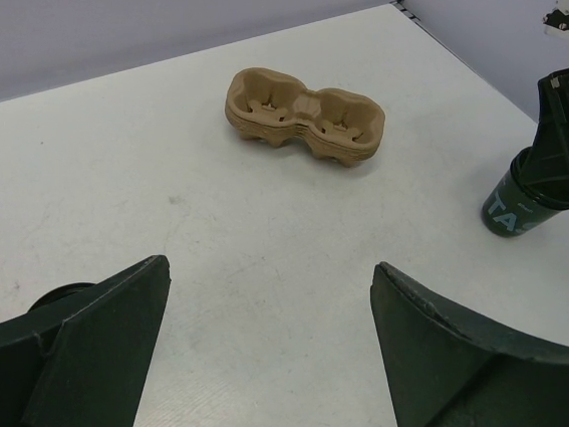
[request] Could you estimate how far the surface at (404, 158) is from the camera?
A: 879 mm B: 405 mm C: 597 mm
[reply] C
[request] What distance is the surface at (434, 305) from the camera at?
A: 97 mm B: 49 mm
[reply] A
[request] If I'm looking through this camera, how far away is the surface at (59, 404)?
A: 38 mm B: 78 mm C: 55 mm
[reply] B
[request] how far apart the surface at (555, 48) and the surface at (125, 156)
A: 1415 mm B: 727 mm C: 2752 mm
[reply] B
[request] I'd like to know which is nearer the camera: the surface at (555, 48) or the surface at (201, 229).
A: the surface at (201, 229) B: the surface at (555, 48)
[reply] A
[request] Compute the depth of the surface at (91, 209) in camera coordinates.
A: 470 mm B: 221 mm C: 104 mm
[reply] A
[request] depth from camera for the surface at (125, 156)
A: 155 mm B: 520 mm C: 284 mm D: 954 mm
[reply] B
